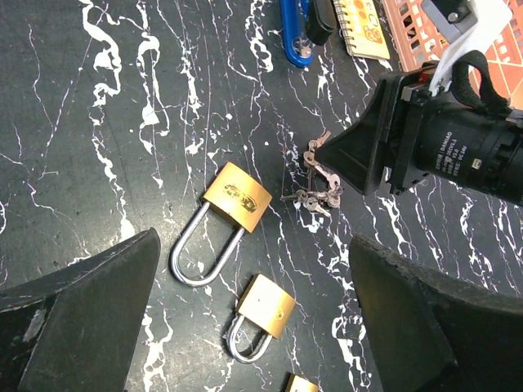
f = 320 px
**Question:** In the picture, if the brass padlock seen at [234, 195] slid a little to the right, would the sideways gap between the brass padlock and the yellow notepad widen?
**Answer:** no

**Question:** In the camera view, does sliding the yellow notepad away from the brass padlock mean moving it left or right?
**Answer:** right

**Question:** To focus on the brass padlock instead of the yellow notepad, should a photographer set the lens nearer or farther?
**Answer:** nearer

